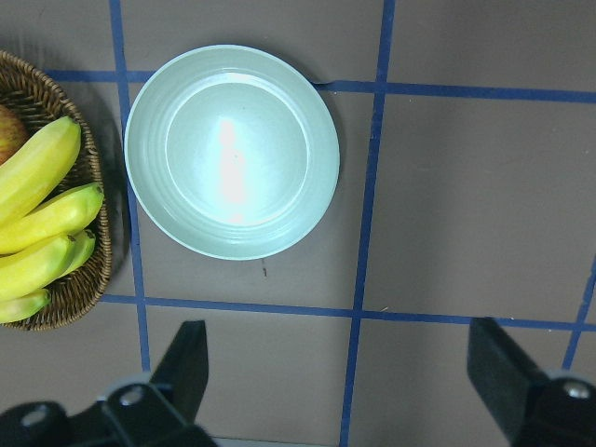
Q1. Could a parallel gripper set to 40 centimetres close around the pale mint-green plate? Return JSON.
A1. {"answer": true}

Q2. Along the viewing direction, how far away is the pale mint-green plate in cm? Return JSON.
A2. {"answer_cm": 41.3}

